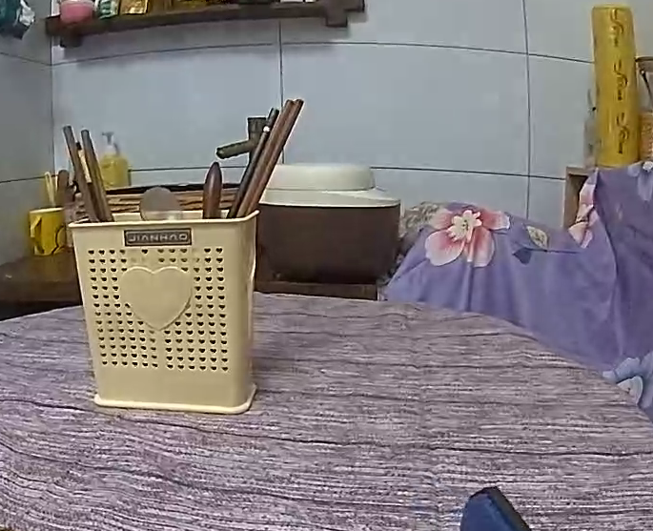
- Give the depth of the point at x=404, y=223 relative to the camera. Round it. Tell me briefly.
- The point at x=404, y=223 sits about 1.14 m away.
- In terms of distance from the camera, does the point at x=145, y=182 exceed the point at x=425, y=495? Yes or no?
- yes
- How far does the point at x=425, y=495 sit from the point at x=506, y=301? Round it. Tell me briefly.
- It comes to 0.59 m.
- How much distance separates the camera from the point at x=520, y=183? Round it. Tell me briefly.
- Estimated at 1.37 m.
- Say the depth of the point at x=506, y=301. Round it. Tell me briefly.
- Its depth is about 0.88 m.
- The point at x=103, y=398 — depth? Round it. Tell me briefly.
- 0.46 m or so.
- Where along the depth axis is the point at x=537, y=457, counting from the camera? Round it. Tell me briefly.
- Roughly 0.38 m from the viewpoint.
